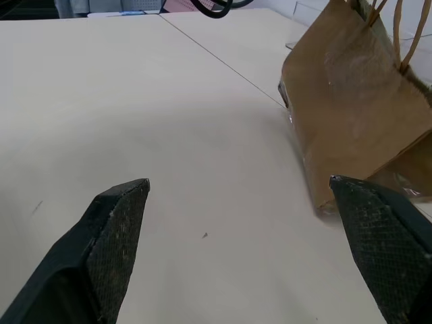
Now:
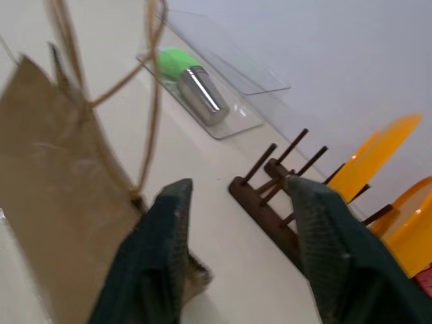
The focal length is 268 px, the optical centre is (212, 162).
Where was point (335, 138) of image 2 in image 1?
out of view
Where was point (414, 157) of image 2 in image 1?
out of view
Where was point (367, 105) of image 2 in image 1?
out of view
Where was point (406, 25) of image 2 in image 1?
out of view
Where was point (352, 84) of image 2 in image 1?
out of view
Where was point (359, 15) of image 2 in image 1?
out of view
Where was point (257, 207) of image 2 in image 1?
out of view
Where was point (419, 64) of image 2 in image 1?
out of view
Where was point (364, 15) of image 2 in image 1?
out of view
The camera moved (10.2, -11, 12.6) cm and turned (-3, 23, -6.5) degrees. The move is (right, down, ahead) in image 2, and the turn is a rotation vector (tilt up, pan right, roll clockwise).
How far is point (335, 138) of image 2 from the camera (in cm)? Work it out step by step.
Same point in image 1: out of view, so can't triangulate
Estimated depth ≈ 49.5 cm
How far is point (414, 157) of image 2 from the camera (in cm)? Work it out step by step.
Same point in image 1: out of view, so can't triangulate
Estimated depth ≈ 42.6 cm
